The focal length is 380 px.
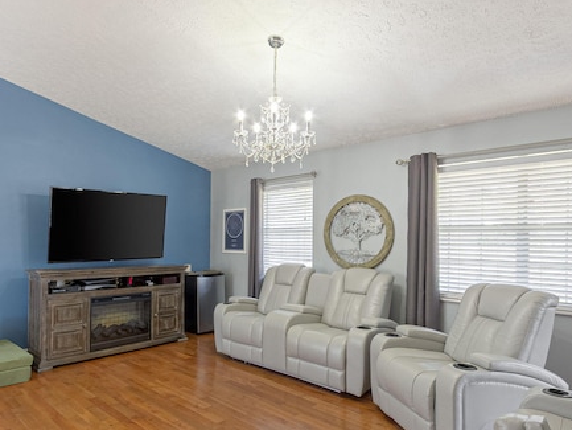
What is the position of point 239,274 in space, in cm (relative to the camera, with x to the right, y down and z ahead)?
(-72, 92, 575)

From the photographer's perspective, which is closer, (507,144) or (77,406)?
(77,406)

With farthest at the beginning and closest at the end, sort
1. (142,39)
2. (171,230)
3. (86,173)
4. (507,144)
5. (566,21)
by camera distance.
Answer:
(171,230) > (86,173) > (507,144) > (142,39) > (566,21)

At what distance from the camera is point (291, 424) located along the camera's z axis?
2786 mm

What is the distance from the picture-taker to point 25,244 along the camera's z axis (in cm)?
408

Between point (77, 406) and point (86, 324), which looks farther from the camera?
point (86, 324)

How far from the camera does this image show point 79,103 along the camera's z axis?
171 inches

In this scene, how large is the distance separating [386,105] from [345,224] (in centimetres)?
151

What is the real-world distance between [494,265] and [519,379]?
1.50 m

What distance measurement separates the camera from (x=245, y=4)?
2.57m

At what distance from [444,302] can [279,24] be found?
3.01 m

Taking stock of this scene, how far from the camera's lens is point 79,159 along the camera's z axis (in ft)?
15.0

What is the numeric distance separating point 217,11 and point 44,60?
80.1 inches

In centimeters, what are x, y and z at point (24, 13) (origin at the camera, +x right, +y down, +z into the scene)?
(-203, -155, 290)

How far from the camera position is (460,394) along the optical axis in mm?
2342

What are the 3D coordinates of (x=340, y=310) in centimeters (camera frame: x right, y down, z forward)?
(56, 101, 405)

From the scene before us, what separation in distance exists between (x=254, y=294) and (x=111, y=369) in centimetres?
210

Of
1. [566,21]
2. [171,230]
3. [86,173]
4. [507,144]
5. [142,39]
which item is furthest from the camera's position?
[171,230]

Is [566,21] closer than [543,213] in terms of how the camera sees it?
Yes

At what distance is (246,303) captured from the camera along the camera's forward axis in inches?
183

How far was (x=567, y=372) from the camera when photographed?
334 cm

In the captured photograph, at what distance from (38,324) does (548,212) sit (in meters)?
4.97

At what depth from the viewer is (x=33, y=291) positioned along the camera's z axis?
389cm
